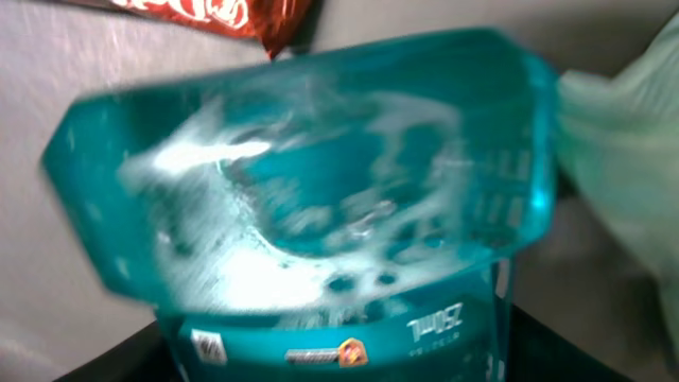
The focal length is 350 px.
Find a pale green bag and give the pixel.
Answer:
(626, 159)

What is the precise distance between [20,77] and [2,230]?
44 mm

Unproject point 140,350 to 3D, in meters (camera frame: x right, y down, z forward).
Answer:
(-0.039, 0.031, 0.066)

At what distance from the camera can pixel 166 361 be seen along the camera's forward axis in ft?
0.236

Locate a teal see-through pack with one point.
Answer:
(318, 202)

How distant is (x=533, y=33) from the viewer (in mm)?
96

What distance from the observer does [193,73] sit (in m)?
0.099

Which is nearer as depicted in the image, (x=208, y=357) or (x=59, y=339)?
(x=208, y=357)

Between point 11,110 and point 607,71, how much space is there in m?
0.175

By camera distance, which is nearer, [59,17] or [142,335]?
[142,335]

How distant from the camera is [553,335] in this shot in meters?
0.068

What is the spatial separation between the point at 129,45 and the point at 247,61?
34 millimetres

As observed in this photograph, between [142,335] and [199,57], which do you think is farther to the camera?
[199,57]

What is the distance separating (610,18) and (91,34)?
0.476 ft

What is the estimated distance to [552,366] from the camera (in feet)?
0.202

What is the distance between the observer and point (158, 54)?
3.85 inches

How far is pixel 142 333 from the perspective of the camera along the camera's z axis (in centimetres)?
7.1

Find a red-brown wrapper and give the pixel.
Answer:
(212, 13)

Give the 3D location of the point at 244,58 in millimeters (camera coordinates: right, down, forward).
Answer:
(-28, -38, 98)

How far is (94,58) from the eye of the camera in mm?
98
